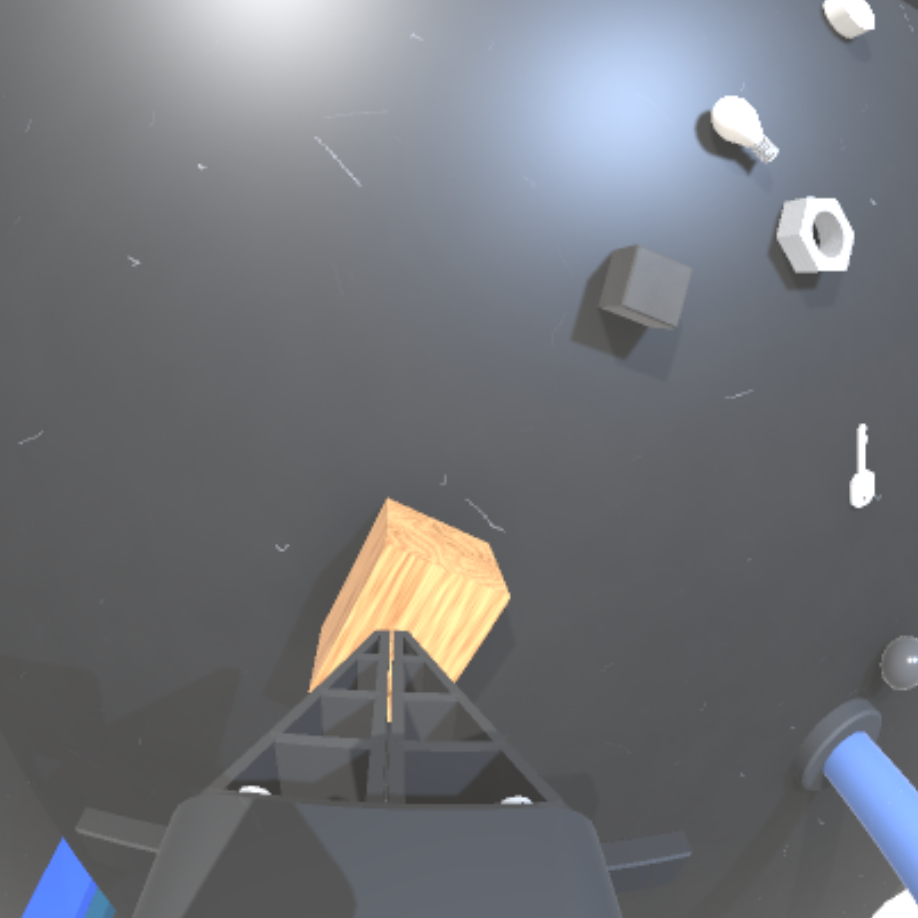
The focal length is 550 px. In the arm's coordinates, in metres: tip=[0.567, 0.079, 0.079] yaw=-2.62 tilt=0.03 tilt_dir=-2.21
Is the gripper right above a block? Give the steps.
Block: at (415, 593)
Where the gripper would land: (390, 491)
Offset right in the picture: about 0.012 m
Offset up in the picture: about -0.024 m
Picture right, in the arm's axes = (cos(yaw), sin(yaw)) = (cos(-2.62), sin(-2.62)) = (-0.867, -0.498)
Picture up, in the arm's axes = (-sin(yaw), cos(yaw)) = (0.498, -0.867)
Move = offset right * picture right + offset up * picture up = 0.012 * (-0.867, -0.498) + (-0.024) * (0.498, -0.867) = (-0.022, 0.015) m
Target = tip + move = (0.567, 0.079) + (-0.022, 0.015) = (0.545, 0.094) m
Length of the move = sqrt((-0.022)^2 + 0.015^2) = 0.027 m
Lined up (within 0.02 m)? 0.027 >= 0.02, so no
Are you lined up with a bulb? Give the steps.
Bulb: at (741, 126)
Where the gripper would land: (390, 491)
Offset right in the picture: about 0.158 m
Offset up in the picture: about 0.191 m
Picture right, in the arm's axes = (cos(yaw), sin(yaw)) = (cos(-2.62), sin(-2.62)) = (-0.867, -0.498)
Picture up, in the arm's axes = (-sin(yaw), cos(yaw)) = (0.498, -0.867)
Move = offset right * picture right + offset up * picture up = 0.158 * (-0.867, -0.498) + 0.191 * (0.498, -0.867) = (-0.042, -0.244) m
Target = tip + move = (0.567, 0.079) + (-0.042, -0.244) = (0.525, -0.165) m
Length of the move = sqrt((-0.042)^2 + (-0.244)^2) = 0.248 m
Lined up (within 0.02 m)? 0.248 >= 0.02, so no
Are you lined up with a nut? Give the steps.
Nut: at (828, 231)
Where the gripper would land: (390, 491)
Offset right in the picture: about 0.229 m
Offset up in the picture: about 0.156 m
Picture right, in the arm's axes = (cos(yaw), sin(yaw)) = (cos(-2.62), sin(-2.62)) = (-0.867, -0.498)
Picture up, in the arm's axes = (-sin(yaw), cos(yaw)) = (0.498, -0.867)
Move = offset right * picture right + offset up * picture up = 0.229 * (-0.867, -0.498) + 0.156 * (0.498, -0.867) = (-0.121, -0.249) m
Target = tip + move = (0.567, 0.079) + (-0.121, -0.249) = (0.446, -0.170) m
Length of the move = sqrt((-0.121)^2 + (-0.249)^2) = 0.277 m
Lined up (within 0.02 m)? 0.277 >= 0.02, so no
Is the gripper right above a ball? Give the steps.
Ball: at (905, 664)
Where the gripper would land: (390, 491)
Offset right in the picture: about 0.388 m
Offset up in the picture: about -0.115 m
Picture right, in the arm's axes = (cos(yaw), sin(yaw)) = (cos(-2.62), sin(-2.62)) = (-0.867, -0.498)
Picture up, in the arm's axes = (-sin(yaw), cos(yaw)) = (0.498, -0.867)
Move = offset right * picture right + offset up * picture up = 0.388 * (-0.867, -0.498) + (-0.115) * (0.498, -0.867) = (-0.394, -0.094) m
Target = tip + move = (0.567, 0.079) + (-0.394, -0.094) = (0.173, -0.015) m
Length of the move = sqrt((-0.394)^2 + (-0.094)^2) = 0.405 m
Lined up (within 0.02 m)? 0.405 >= 0.02, so no
